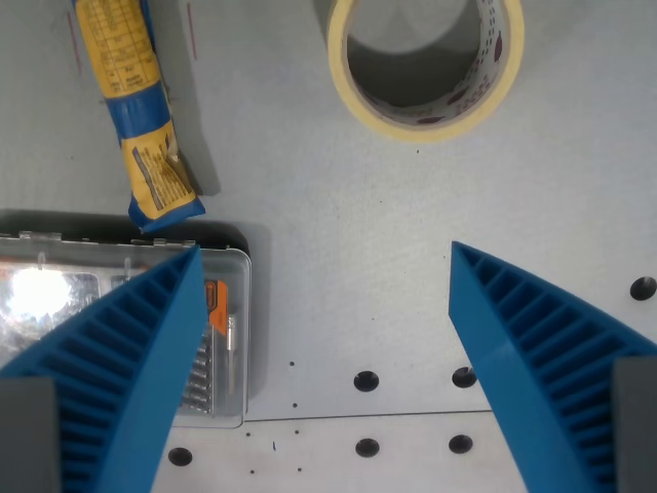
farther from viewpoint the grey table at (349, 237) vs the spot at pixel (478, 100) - The grey table at (349, 237)
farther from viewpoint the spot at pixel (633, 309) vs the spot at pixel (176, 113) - The spot at pixel (633, 309)
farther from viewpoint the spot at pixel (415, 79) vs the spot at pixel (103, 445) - The spot at pixel (415, 79)
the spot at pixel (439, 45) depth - 0.348 metres
